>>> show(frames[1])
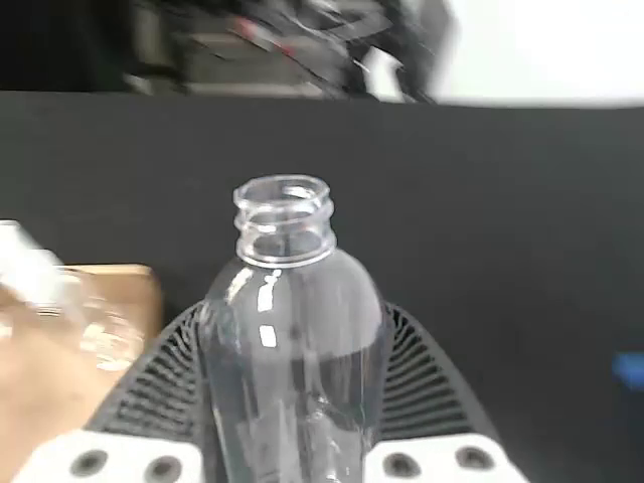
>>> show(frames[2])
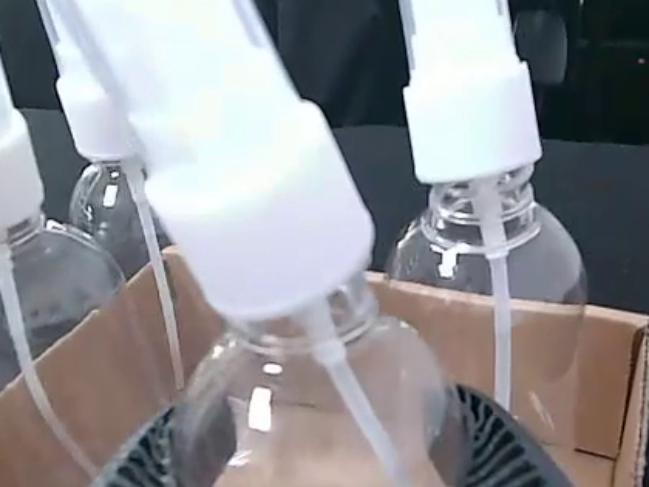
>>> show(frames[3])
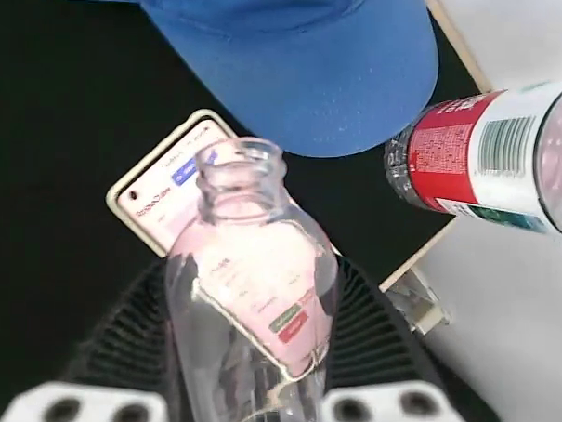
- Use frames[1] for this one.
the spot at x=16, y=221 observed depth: 39.0 centimeters
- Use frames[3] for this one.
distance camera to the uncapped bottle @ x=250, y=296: 10.3 centimeters
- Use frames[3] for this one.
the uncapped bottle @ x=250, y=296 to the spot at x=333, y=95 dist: 16.3 centimeters
